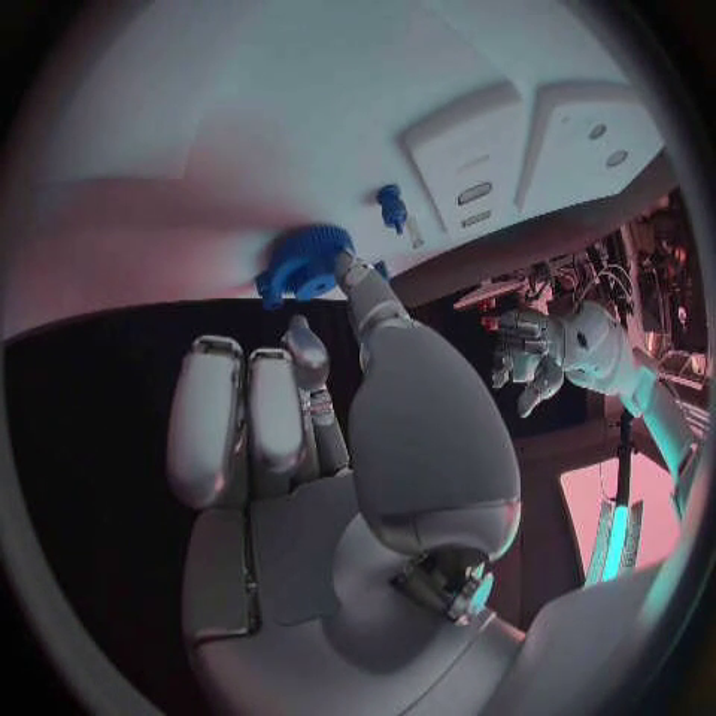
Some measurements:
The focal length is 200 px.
Is the gap between the camera and the point at (x=209, y=260) smaller than 7 centimetres? No
Give me the depth of the point at (x=410, y=206). Report lengths in centimeters. 11.2 centimetres
Find the depth of the point at (x=509, y=175). Report lengths in centimeters. 7.8 centimetres
Checking: how far is the point at (x=333, y=212) from my camera right now? Report lengths in centimeters. 10.2 centimetres
So how far away from us is the point at (x=421, y=231) in this picture? Report lengths in centimeters. 14.8 centimetres
